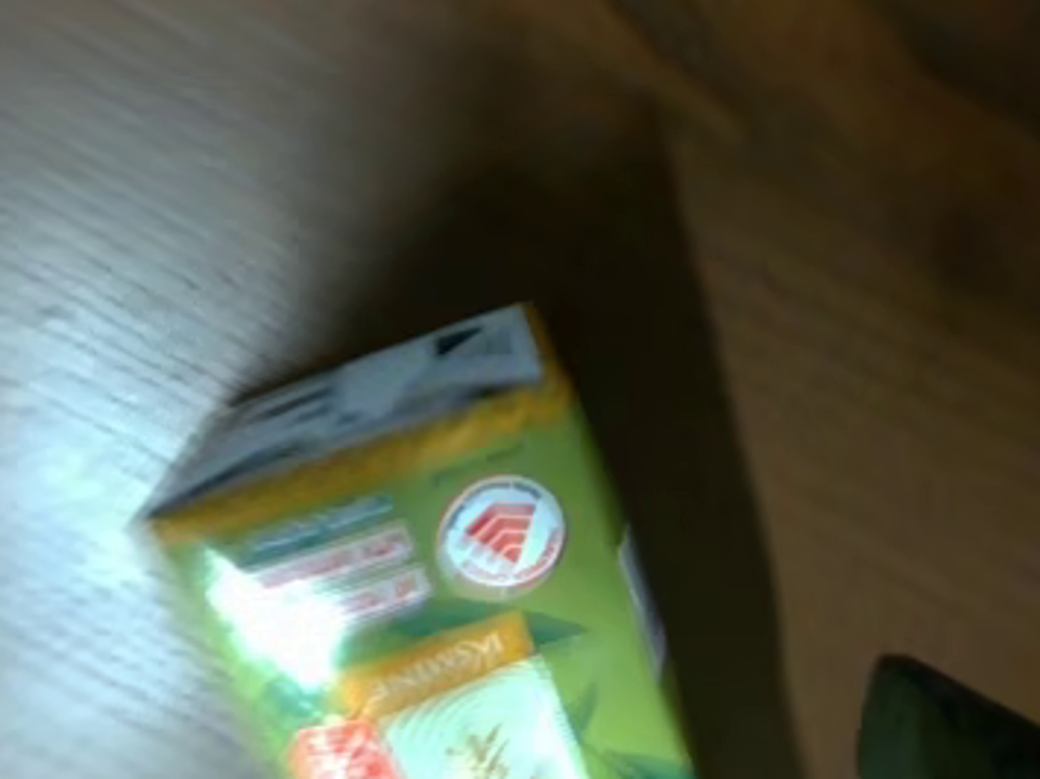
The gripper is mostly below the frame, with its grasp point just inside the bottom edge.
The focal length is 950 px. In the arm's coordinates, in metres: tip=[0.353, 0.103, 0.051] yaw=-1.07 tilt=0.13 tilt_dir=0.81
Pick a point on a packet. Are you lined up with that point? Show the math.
Packet: pixel (388, 528)
Going straight down, the gripper lands at: (387, 690)
Offset right in the picture ≈ 0.000 m
Offset up in the picture ≈ 0.018 m
Picture right, in the arm's axes = (cos(yaw), sin(yaw)) = (cos(-1.07), sin(-1.07)) = (0.480, -0.877)
Picture up, in the arm's axes = (-sin(yaw), cos(yaw)) = (0.877, 0.480)
Move = offset right * picture right + offset up * picture up = 0.000 * (0.480, -0.877) + 0.018 * (0.877, 0.480) = (0.016, 0.009) m
Target = tip + move = (0.353, 0.103) + (0.016, 0.009) = (0.369, 0.112) m
Distance to move = sqrt(0.016^2 + 0.009^2) = 0.018 m
Lined up (within 0.02 m)? 0.018 < 0.02, so yes
